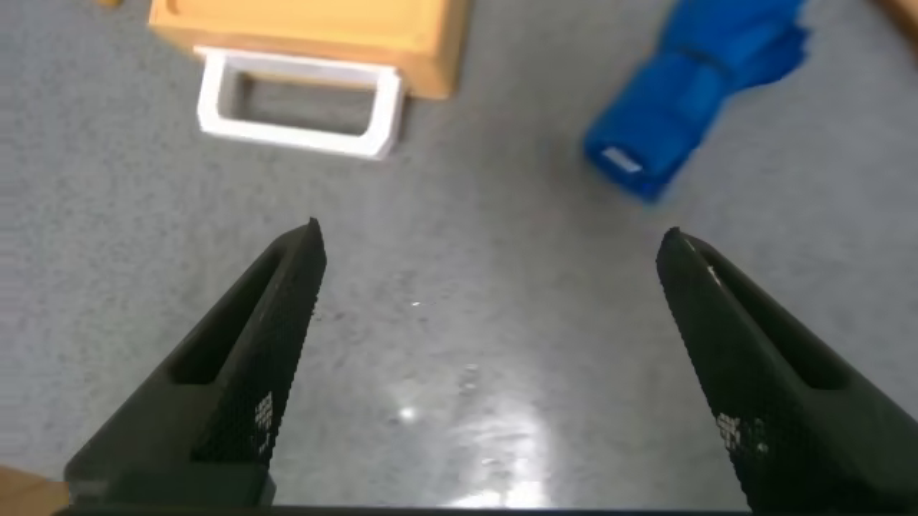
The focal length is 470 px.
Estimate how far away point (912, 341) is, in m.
0.30
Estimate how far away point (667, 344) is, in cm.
32.0
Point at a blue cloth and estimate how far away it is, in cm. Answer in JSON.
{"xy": [732, 40], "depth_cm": 27.9}
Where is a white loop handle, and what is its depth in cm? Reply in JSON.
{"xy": [227, 62], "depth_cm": 33.1}
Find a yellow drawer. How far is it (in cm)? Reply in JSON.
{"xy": [399, 33], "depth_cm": 27.7}
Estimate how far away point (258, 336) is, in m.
0.09
